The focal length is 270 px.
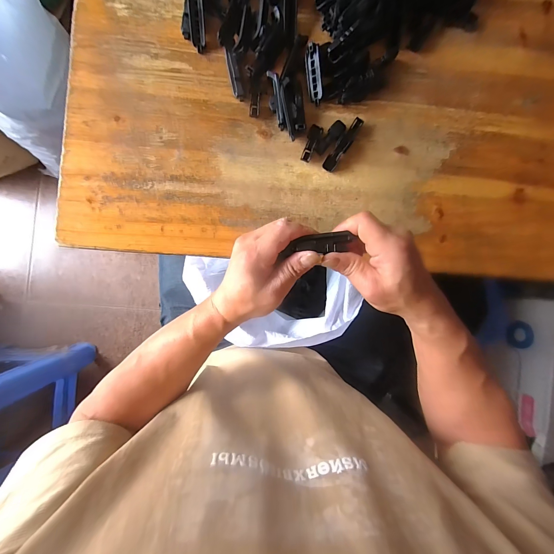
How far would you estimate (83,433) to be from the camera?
0.866 feet

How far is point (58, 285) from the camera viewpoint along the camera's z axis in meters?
1.112

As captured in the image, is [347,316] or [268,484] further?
[347,316]

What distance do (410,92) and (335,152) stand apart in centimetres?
15.2

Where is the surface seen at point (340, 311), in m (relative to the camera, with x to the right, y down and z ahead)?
(0.110, 0.060, 0.472)

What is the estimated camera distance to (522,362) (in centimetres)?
72.2

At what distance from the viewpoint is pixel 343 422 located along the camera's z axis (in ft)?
0.922

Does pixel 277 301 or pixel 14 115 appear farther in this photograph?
pixel 14 115

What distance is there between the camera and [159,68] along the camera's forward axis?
367 millimetres

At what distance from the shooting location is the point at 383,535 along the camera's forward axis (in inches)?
7.04

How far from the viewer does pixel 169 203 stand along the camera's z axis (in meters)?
0.364

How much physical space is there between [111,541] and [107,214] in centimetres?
33.2

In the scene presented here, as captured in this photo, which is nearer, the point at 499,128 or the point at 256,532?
the point at 256,532

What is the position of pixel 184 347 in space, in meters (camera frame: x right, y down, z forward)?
(-0.099, 0.075, 0.294)

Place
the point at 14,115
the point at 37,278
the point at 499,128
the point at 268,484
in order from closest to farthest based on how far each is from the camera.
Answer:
1. the point at 268,484
2. the point at 499,128
3. the point at 14,115
4. the point at 37,278

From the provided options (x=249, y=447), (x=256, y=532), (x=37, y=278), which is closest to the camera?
(x=256, y=532)

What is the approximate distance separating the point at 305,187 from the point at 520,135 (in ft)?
1.094

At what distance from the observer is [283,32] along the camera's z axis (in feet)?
1.221

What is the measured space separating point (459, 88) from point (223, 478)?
56.5 centimetres

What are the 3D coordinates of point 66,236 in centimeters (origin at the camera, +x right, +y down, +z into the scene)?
(-27.5, -5.3, 35.7)

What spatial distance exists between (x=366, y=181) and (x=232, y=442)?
14.05 inches

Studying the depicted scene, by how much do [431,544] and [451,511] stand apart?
0.040 m

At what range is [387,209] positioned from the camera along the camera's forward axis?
39.7 cm
